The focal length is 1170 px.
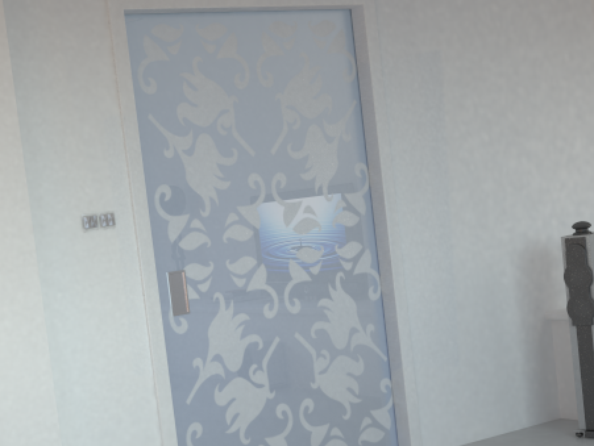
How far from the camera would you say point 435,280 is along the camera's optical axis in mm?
6593

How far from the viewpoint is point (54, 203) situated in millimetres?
5283

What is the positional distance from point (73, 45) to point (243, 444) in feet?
7.08

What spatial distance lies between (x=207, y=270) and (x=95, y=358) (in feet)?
2.60

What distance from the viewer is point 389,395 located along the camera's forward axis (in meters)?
6.48

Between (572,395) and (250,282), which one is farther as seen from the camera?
(572,395)

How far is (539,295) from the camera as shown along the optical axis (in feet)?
23.1

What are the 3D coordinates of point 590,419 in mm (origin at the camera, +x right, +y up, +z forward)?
(1597, -1076, 6502)

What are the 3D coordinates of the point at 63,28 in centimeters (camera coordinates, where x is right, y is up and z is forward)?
(-107, 89, 536)

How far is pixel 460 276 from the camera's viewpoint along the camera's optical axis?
22.0ft

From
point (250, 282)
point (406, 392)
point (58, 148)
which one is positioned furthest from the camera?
point (406, 392)

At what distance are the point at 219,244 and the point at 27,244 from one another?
1.20 m

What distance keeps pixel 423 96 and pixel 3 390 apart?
2954 mm

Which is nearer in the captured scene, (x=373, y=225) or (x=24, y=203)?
(x=24, y=203)

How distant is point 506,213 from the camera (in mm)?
6931

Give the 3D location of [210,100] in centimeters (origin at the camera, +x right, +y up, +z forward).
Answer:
(-44, 61, 591)

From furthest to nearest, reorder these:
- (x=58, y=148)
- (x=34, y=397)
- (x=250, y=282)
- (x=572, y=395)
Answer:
(x=572, y=395), (x=250, y=282), (x=58, y=148), (x=34, y=397)

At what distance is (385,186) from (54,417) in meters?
2.31

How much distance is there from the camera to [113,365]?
5412mm

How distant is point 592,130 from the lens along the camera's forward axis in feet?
24.2

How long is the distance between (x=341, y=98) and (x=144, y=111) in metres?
1.21

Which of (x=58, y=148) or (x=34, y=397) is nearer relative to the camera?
(x=34, y=397)

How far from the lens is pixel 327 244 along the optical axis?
6286 mm
